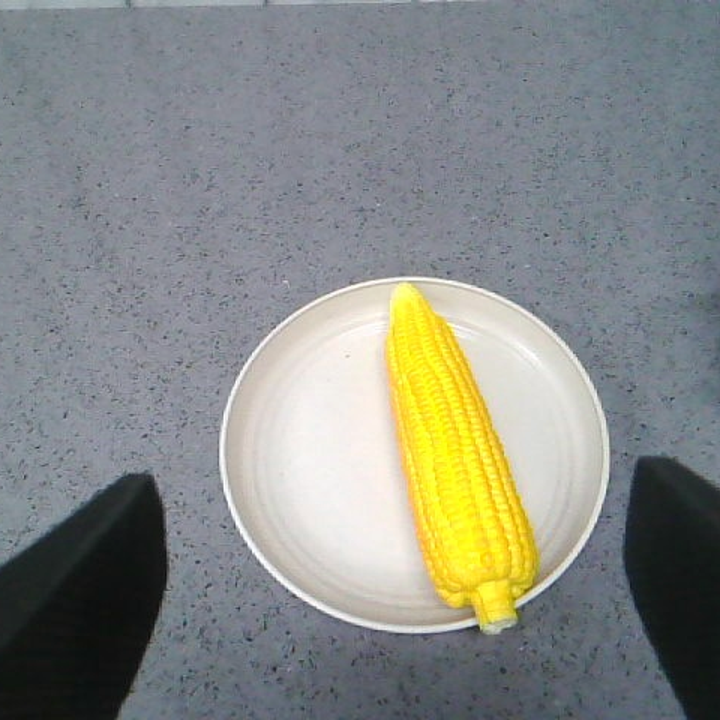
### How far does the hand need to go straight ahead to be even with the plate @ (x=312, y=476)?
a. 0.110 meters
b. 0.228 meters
b

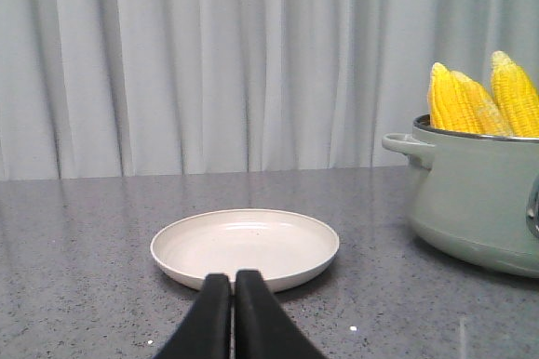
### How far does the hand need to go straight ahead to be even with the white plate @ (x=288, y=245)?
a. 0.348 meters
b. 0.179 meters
a

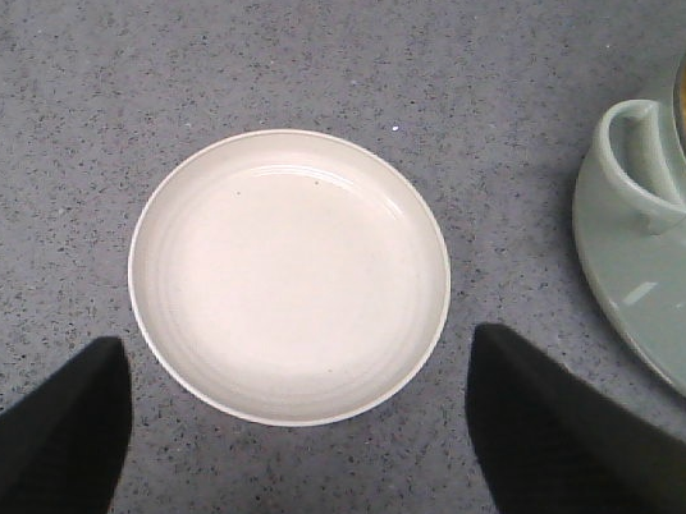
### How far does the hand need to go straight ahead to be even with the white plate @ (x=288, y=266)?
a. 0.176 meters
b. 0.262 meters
b

